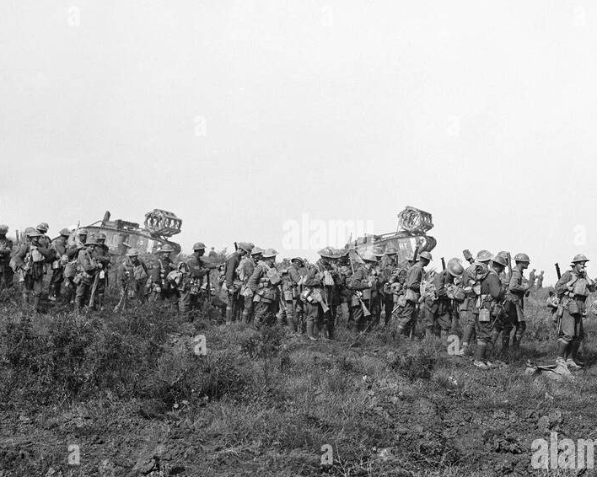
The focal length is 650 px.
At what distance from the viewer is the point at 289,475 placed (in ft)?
24.5

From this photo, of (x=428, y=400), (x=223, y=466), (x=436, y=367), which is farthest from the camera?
(x=436, y=367)

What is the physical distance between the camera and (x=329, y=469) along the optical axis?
25.6 feet

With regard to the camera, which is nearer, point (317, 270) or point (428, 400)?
point (428, 400)

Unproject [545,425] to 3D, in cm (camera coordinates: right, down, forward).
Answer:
(384, 290, 982)

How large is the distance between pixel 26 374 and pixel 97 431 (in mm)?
2178

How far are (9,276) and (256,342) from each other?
11205 millimetres

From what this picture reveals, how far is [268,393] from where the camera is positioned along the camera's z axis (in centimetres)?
1017

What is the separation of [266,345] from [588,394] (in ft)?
20.3

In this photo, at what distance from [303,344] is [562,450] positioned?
6.90m

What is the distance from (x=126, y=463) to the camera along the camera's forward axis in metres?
7.68

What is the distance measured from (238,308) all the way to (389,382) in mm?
9226

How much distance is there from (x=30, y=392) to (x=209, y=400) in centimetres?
258

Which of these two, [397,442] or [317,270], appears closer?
[397,442]

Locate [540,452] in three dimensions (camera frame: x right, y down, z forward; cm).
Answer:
(333, 295, 869)

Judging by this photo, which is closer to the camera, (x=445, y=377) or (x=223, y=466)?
(x=223, y=466)

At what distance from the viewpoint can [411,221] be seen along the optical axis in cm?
2917

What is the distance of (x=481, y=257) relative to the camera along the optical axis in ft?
50.9

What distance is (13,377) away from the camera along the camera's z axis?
1004 centimetres

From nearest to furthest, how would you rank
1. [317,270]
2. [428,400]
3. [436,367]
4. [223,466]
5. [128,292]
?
[223,466], [428,400], [436,367], [317,270], [128,292]

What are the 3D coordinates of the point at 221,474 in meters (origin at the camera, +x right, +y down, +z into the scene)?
(-0.89, 2.75, 7.48)

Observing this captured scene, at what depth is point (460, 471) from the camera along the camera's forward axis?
802cm

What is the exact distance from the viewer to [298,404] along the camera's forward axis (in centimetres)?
985
